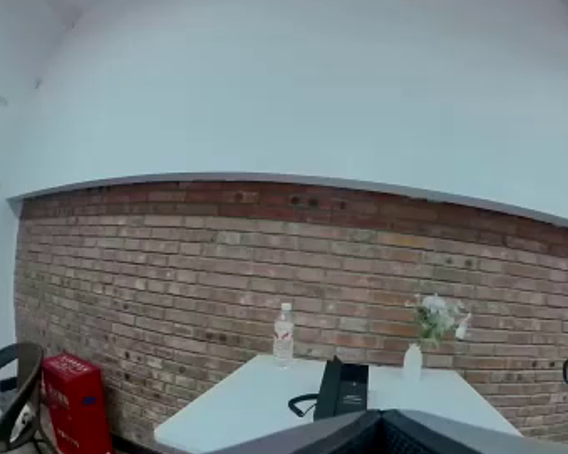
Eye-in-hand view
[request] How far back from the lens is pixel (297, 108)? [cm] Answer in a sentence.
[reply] Pixel (297, 108) sits about 101.2 centimeters away.
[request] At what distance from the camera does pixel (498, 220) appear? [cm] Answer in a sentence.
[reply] Pixel (498, 220) sits about 81.6 centimeters away.
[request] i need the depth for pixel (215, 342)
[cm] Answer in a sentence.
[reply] I'd say 105.0 centimeters.
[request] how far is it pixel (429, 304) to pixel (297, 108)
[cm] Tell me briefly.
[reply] 88.4 centimeters or so.
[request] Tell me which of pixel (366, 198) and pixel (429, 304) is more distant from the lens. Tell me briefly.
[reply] Looks like pixel (366, 198).
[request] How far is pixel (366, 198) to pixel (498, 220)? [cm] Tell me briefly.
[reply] 57.9 centimeters or so.
